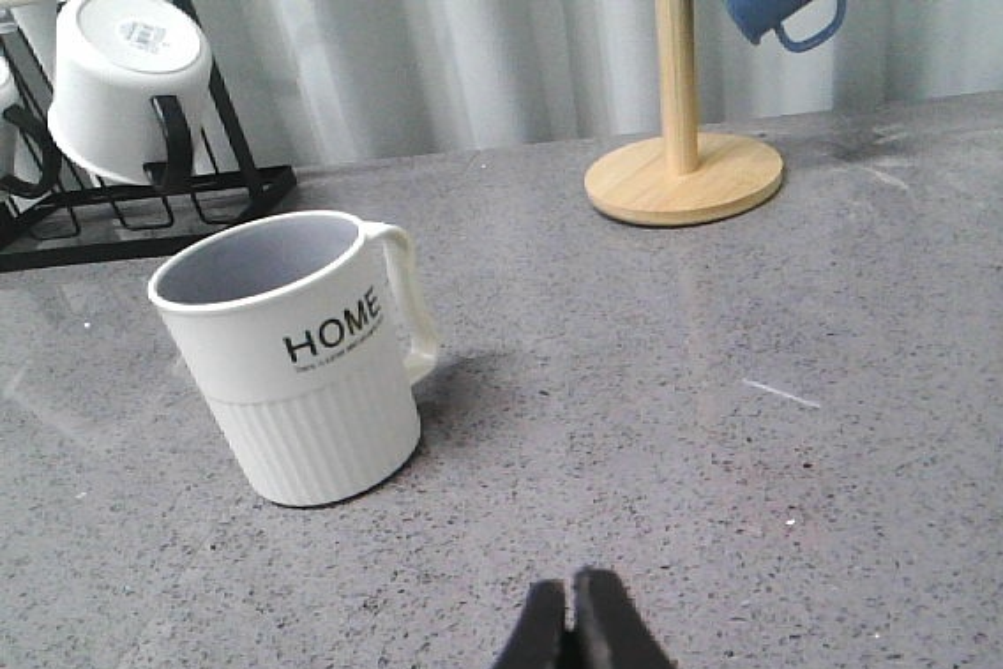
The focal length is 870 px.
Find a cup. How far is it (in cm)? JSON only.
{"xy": [318, 360], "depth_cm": 32.1}
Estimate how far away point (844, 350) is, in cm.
39.0
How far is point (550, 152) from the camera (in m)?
0.677
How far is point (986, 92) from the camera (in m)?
0.633
